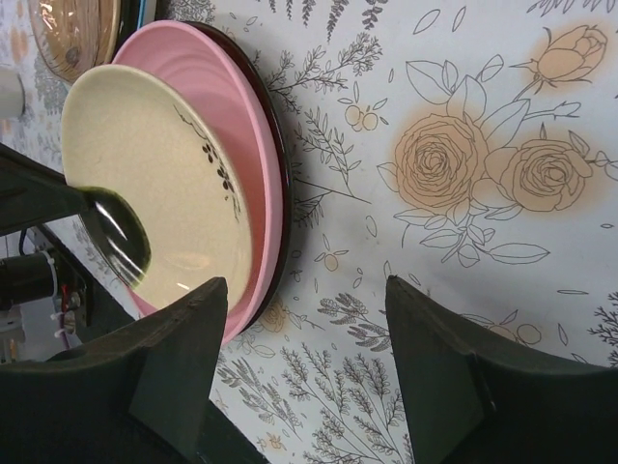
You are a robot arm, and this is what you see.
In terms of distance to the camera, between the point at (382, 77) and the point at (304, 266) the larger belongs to the point at (304, 266).
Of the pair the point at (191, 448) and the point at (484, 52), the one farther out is the point at (484, 52).
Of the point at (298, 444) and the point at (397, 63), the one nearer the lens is the point at (397, 63).
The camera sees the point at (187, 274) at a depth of 237mm.
